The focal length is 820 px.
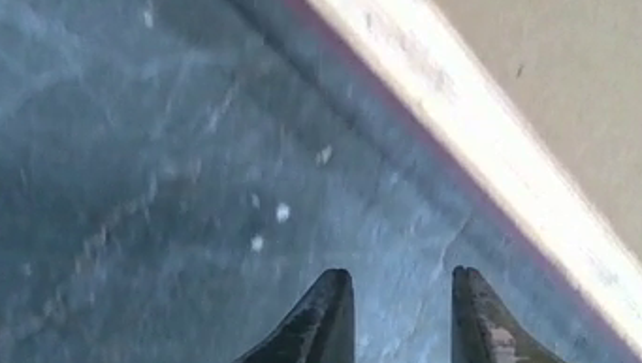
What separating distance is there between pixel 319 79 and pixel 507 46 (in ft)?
0.122

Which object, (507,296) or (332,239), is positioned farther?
(507,296)

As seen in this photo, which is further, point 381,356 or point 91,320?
point 381,356

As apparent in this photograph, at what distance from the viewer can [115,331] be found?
15.0cm

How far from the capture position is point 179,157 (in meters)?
0.144

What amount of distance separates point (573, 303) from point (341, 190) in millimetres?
78

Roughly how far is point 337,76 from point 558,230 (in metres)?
0.057

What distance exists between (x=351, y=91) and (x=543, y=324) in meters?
0.086

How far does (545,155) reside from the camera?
0.165m

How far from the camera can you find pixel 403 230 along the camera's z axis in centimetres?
17.0

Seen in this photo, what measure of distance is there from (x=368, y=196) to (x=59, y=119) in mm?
60

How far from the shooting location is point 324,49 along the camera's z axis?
148 millimetres

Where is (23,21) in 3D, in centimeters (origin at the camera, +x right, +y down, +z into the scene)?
(-4.4, -2.4, 12.6)

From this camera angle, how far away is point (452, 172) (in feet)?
0.560

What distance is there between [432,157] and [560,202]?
0.094 feet

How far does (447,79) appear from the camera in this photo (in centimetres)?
14.2

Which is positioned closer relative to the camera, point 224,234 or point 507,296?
point 224,234

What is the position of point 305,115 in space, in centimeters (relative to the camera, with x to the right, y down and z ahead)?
(-0.2, -1.2, 15.1)

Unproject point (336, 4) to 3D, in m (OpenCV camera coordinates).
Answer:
(0.003, -0.027, 0.125)

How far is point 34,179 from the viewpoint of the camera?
0.442 ft

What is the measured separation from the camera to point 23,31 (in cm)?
12.6
